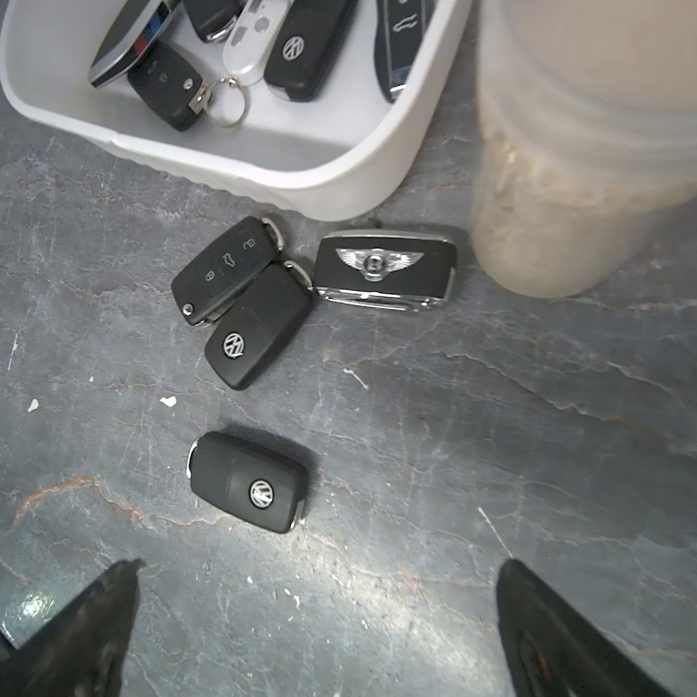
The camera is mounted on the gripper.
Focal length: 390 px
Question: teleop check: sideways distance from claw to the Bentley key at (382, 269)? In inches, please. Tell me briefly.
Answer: Roughly 1.1 inches right.

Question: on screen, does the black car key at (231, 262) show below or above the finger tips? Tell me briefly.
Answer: In the frame, the black car key at (231, 262) is above the finger tips.

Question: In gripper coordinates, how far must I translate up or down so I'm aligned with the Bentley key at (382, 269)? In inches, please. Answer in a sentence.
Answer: Move the gripper 1.5 inches up.

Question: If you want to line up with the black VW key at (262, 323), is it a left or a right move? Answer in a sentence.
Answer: I'm going with left.

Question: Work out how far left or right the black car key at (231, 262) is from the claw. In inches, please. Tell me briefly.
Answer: Probably 1.9 inches left.

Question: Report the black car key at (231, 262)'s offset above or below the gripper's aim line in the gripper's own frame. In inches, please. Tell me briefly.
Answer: Should be 1.3 inches up.

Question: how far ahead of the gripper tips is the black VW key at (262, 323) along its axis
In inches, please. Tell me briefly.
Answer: 4.8 inches forward.

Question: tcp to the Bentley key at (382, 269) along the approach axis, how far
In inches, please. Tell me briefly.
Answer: About 4.5 inches, forward only.

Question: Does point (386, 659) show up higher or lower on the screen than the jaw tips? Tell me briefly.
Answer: In the camera image, point (386, 659) appears lower than the jaw tips.

